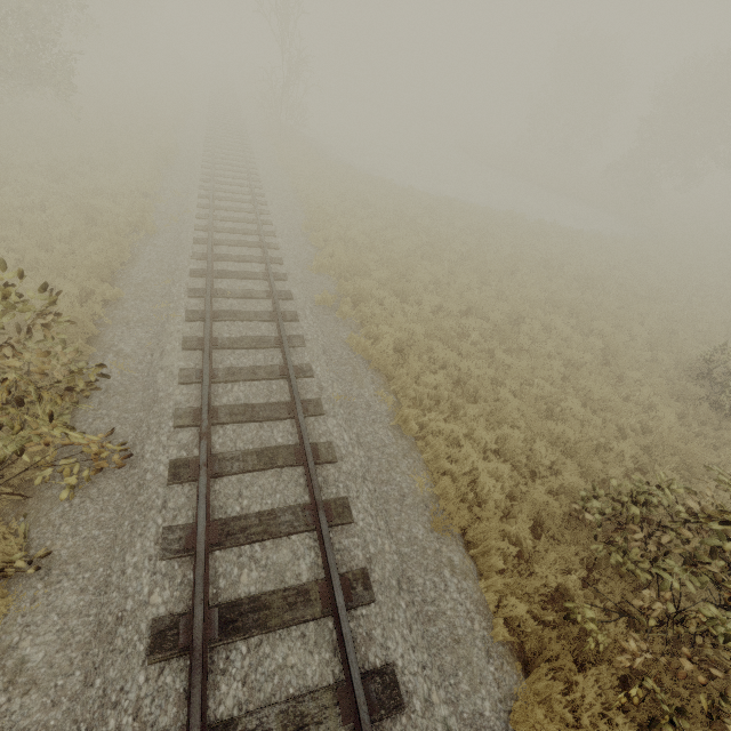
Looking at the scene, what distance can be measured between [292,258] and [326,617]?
9.72m

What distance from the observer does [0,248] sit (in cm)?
906

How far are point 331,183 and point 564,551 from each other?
2012cm

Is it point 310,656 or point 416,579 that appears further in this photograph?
point 416,579

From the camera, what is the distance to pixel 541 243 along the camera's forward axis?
1848 centimetres

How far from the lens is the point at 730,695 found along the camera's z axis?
3896 mm

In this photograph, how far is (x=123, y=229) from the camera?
11.4 meters

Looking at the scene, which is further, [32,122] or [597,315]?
[32,122]

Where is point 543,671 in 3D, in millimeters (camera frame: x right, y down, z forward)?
(2247, 3866, 4625)

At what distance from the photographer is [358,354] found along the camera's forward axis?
869 centimetres

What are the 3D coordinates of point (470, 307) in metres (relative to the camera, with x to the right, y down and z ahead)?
(3.54, -1.95, 12.38)

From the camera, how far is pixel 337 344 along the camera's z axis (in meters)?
8.74

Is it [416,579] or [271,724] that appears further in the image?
[416,579]

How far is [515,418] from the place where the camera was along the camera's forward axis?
8.05 metres

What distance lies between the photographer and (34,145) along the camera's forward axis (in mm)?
14383

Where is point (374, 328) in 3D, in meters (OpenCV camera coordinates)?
(0.23, -0.98, 9.64)

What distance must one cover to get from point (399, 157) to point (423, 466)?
32.9 meters

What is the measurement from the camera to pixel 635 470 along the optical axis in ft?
27.3

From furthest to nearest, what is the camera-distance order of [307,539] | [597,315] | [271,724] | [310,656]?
[597,315] → [307,539] → [310,656] → [271,724]

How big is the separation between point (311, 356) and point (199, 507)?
3.89m

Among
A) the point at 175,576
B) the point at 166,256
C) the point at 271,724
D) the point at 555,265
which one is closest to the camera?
the point at 271,724
